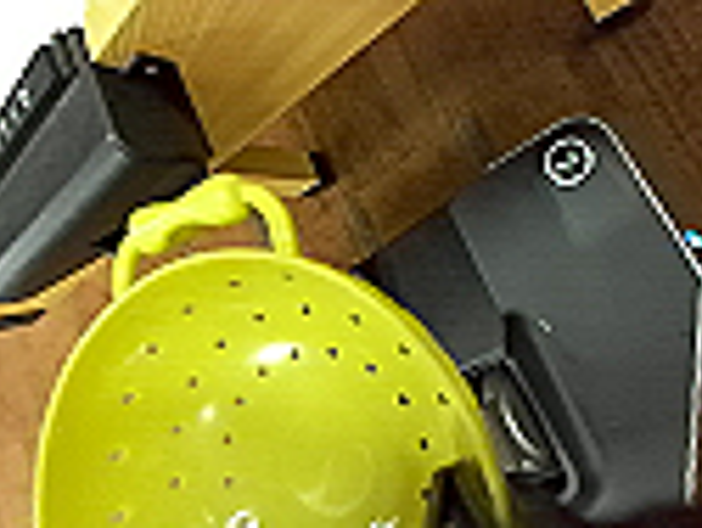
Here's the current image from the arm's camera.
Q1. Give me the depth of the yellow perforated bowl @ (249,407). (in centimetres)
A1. It's roughly 16.0 cm from the lens.

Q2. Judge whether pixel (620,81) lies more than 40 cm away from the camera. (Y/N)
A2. Y

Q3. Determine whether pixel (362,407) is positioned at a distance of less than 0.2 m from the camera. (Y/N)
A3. Y

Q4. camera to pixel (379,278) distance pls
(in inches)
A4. It's roughly 31.7 in from the lens.

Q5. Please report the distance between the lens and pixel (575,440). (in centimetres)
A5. Around 57.0 cm.

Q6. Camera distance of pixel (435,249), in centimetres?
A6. 72.5 cm from the camera.

